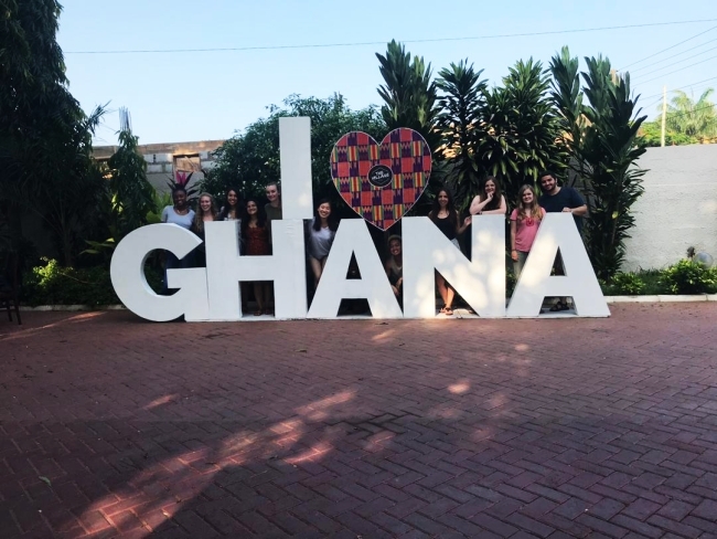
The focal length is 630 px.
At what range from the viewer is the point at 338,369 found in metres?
5.91

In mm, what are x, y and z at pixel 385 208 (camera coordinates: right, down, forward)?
(370, -837, 8609)

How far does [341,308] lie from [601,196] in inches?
171

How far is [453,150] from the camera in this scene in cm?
995

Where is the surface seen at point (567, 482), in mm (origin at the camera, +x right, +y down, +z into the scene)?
(1143, 1162, 3443)

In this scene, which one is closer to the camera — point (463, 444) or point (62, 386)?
point (463, 444)

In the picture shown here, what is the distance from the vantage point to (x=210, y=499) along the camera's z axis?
3367 millimetres

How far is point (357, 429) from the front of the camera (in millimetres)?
4340

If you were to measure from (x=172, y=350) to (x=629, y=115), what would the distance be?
23.5ft

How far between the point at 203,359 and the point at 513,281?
5027 millimetres

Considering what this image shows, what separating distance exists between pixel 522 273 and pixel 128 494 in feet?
19.4

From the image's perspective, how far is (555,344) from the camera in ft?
22.0

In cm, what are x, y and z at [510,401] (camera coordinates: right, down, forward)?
(116, 101, 482)

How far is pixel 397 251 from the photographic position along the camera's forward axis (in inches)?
353

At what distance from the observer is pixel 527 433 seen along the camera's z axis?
13.6 feet

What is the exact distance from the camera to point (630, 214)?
1054 cm

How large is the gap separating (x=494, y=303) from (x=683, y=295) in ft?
10.4

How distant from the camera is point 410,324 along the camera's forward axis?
8.03m

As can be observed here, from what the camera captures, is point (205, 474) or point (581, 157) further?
point (581, 157)

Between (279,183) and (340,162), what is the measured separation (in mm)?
1649

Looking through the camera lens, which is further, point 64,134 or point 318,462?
point 64,134

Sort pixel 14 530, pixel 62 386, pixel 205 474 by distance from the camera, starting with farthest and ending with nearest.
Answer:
pixel 62 386
pixel 205 474
pixel 14 530

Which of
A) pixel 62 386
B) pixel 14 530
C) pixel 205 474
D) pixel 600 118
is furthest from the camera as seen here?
pixel 600 118
